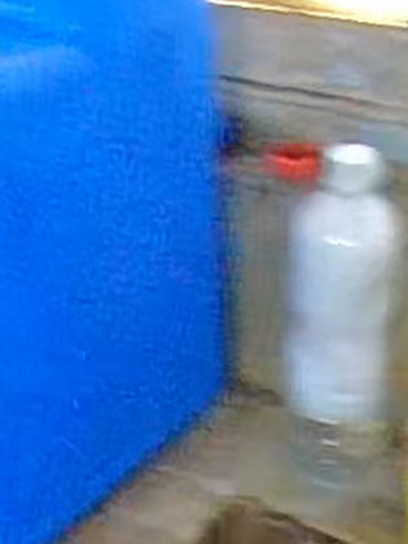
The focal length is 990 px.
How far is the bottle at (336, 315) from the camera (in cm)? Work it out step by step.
Endpoints: (349, 142), (336, 487)
Real span ≈ 25.7 cm
Span in pixels = sqrt((349 - 336)^2 + (487 - 142)^2) = 345 px
Depth = focal length * real span / span in pixels = 990 * 25.7 / 345 = 73.7 cm
